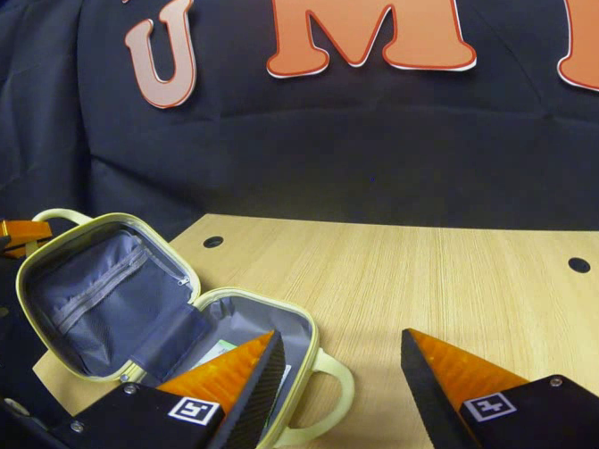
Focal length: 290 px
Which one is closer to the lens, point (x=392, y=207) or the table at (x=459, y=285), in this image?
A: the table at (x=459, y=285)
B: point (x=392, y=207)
A: the table at (x=459, y=285)
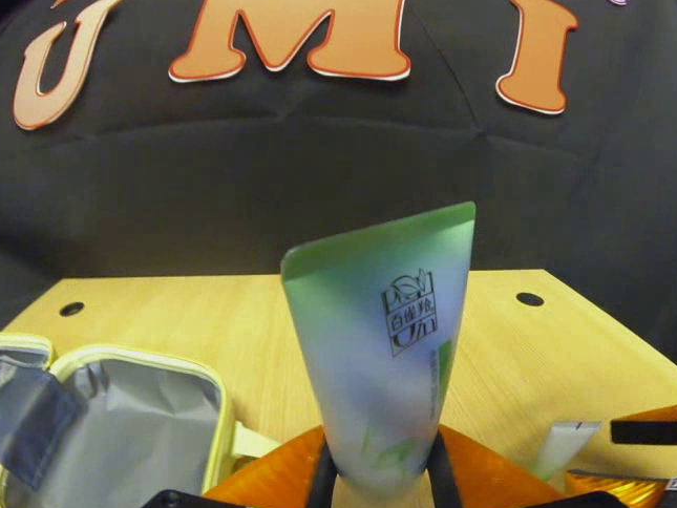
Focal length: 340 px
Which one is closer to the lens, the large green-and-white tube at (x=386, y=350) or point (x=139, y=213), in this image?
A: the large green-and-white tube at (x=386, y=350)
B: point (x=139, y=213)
A: the large green-and-white tube at (x=386, y=350)
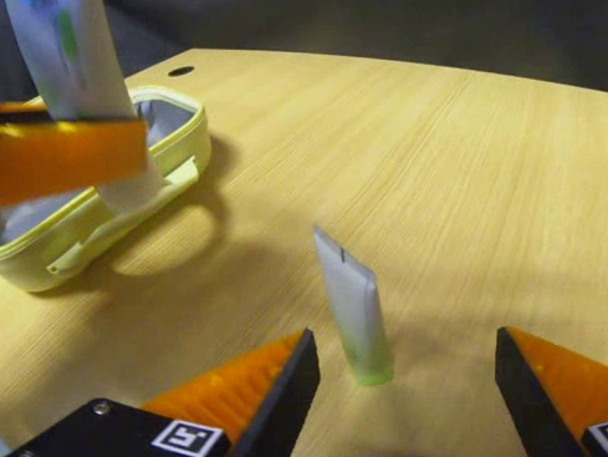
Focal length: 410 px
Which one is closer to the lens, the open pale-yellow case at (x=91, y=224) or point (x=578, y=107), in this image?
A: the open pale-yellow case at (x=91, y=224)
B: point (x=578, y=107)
A: the open pale-yellow case at (x=91, y=224)
